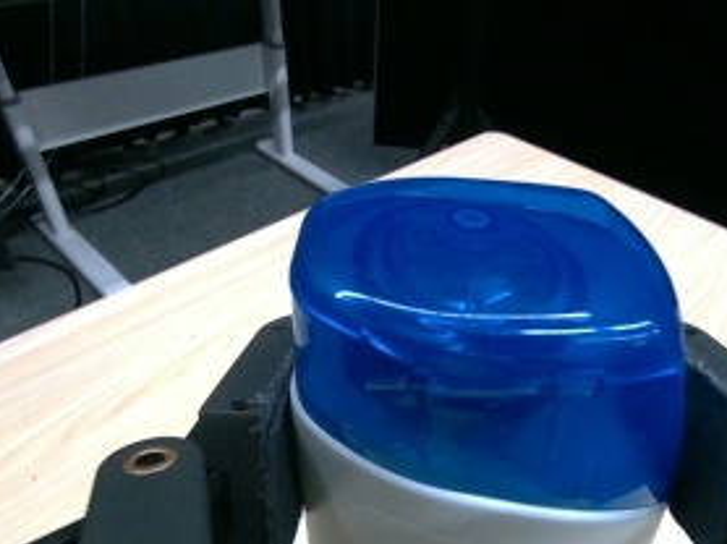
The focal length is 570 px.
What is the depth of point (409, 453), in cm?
6.9
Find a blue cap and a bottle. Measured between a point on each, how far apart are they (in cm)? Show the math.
Blue cap: at (490, 349), depth ≈ 6.5 cm
Bottle: at (490, 383), depth ≈ 6.6 cm
Difference across the image ≈ 0.4 cm
Depth difference = 6.6 − 6.5 = 0.1 cm
Straight-line distance = √(difference across the image² + depth difference²) = √(0.4² + 0.1²) = 0.4 cm
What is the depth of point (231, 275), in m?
0.484
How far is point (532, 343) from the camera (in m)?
0.065
